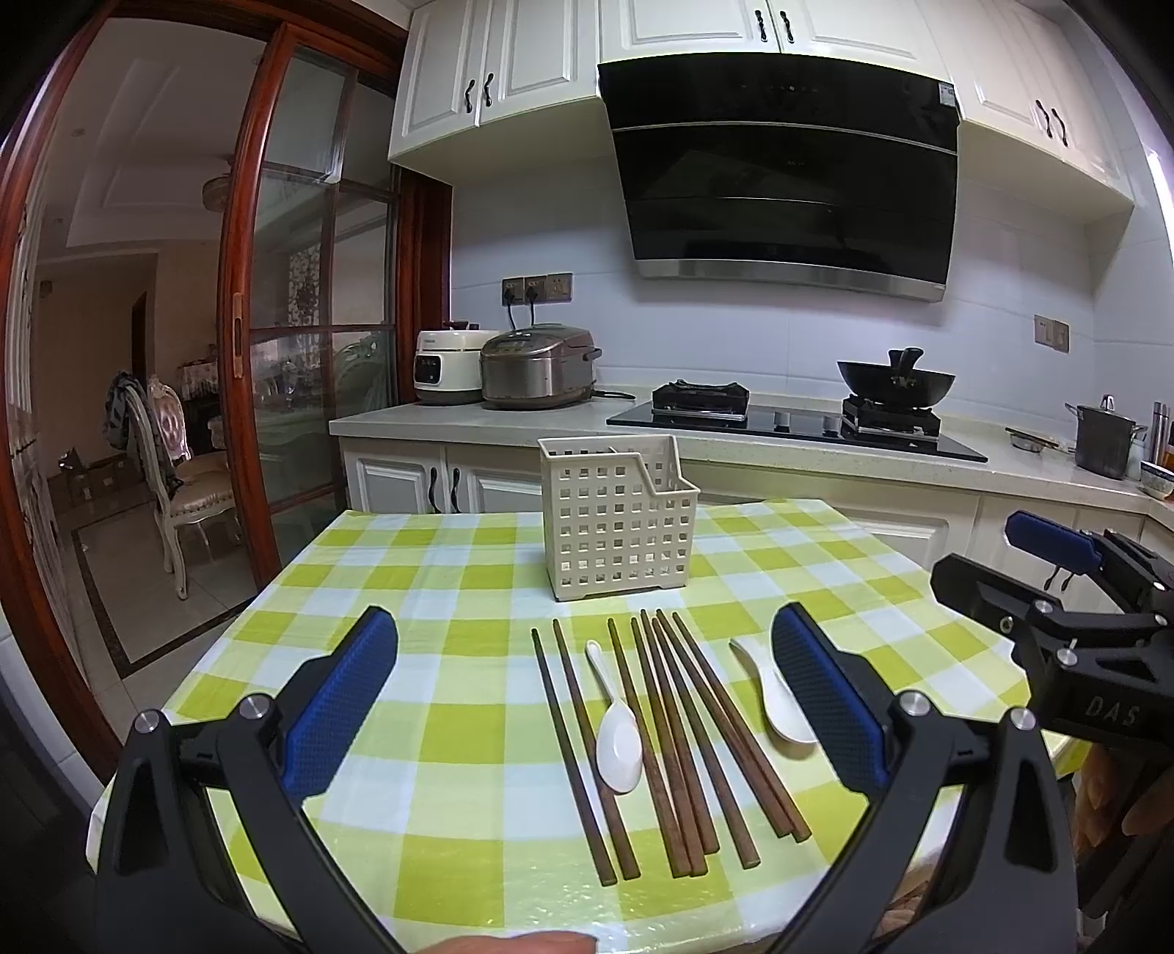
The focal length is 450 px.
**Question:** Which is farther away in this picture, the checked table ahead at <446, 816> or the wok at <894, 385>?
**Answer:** I think the wok.

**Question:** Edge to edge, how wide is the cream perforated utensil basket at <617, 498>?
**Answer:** That'd be about 14.8 centimetres.

